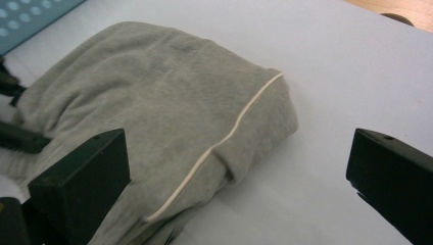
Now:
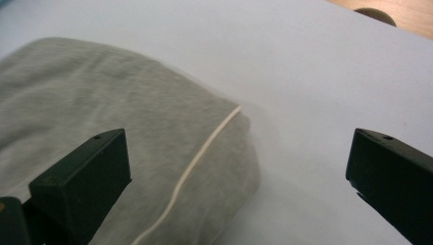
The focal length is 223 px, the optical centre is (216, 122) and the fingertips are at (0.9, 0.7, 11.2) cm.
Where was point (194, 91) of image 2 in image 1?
[244, 63]
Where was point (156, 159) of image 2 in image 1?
[215, 108]
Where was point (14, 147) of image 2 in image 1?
[108, 93]
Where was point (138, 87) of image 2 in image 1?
[200, 57]
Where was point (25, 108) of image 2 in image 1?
[116, 67]
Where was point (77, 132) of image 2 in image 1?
[150, 89]
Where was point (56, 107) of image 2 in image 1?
[137, 69]
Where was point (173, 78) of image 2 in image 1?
[227, 53]
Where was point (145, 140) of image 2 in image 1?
[205, 95]
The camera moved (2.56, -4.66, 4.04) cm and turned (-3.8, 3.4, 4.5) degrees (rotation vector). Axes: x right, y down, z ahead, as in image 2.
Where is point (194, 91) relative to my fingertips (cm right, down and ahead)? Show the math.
Same point in image 1: (244, 63)
Lens distortion: small
Corrected for the turn = (244, 63) rotated by (3.8, -3.4, -4.5) degrees = (226, 46)
Shift in y = 46 - 91 = -45 px
Pixels from centre = 46 - 122 = -76 px
Depth = (focal length * move down - pixels from centre * move ahead) / shift = (223 * (-4.66) - (-76) * 4.04) / (-45) = (-1039.18 - (-307.04)) / (-45) = -732.14 / (-45) = 16.3 cm
Right of the camera = (x - centre x) * depth / focal length = (194 - 216) * 16.3 / 223 = -1.6 cm
Down from the camera = (y - centre y) * depth / focal length = (91 - 122) * 16.3 / 223 = -2.3 cm
From the fingertips = (right, down, depth) - fingertips = (-1.6, -2.3, 16.3) - (0.9, 0.7, 11.2) = (-2.5, -3.0, 5.1) cm
Is that point where the fingertips would close? no
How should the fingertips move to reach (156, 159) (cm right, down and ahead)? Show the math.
Same point in image 1: (215, 108)
Lens distortion: small
Corrected for the turn = (215, 108) rotated by (3.8, -3.4, -4.5) degrees = (200, 94)
Shift in y = 94 - 159 = -65 px
Pixels from centre = 94 - 122 = -28 px
Depth = (focal length * move down - pixels from centre * move ahead) / shift = (223 * (-4.66) - (-28) * 4.04) / (-65) = (-1039.18 - (-113.12)) / (-65) = -926.06 / (-65) = 14.2 cm
Right of the camera = (x - centre x) * depth / focal length = (156 - 216) * 14.2 / 223 = -3.8 cm
Down from the camera = (y - centre y) * depth / focal length = (159 - 122) * 14.2 / 223 = 2.4 cm
From the fingertips = (right, down, depth) - fingertips = (-3.8, 2.4, 14.2) - (0.9, 0.7, 11.2) = (-4.7, 1.7, 3.0) cm
Is that point where the fingertips would close? no
